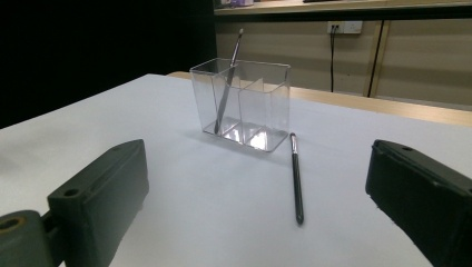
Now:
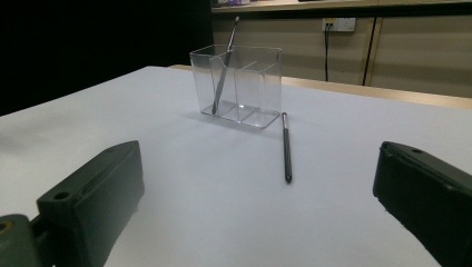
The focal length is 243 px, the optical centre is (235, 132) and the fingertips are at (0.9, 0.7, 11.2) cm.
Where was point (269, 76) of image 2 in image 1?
[277, 95]
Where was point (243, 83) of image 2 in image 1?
[248, 101]
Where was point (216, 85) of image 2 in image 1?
[218, 103]
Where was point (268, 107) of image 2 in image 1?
[275, 126]
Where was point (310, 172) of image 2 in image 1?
[323, 210]
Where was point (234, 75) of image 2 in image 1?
[238, 93]
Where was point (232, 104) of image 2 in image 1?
[235, 120]
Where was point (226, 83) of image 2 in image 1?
[229, 102]
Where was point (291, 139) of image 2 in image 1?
[300, 167]
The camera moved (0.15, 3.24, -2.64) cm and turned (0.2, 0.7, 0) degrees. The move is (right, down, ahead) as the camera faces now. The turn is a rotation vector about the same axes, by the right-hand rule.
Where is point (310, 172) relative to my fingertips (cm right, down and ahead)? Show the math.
Match in image 1: (323, 210)
Lens distortion: small
With the camera's turn undone = (323, 210) rotated by (-0.2, -0.7, 0) degrees = (320, 211)
Shift in y = 211 - 172 = 39 px
Pixels from centre = 211 - 132 = 79 px
Depth = (focal length * move down - pixels from centre * move ahead) / shift = (243 * 3.24 - 79 * (-2.64)) / 39 = (787.32 - (-208.56)) / 39 = 995.88 / 39 = 25.5 cm
Right of the camera = (x - centre x) * depth / focal length = (310 - 235) * 25.5 / 243 = 7.9 cm
Down from the camera = (y - centre y) * depth / focal length = (172 - 132) * 25.5 / 243 = 4.2 cm
From the fingertips = (right, down, depth) - fingertips = (7.9, 4.2, 25.5) - (0.9, 0.7, 11.2) = (7.0, 3.5, 14.3) cm
Between the fingers? no
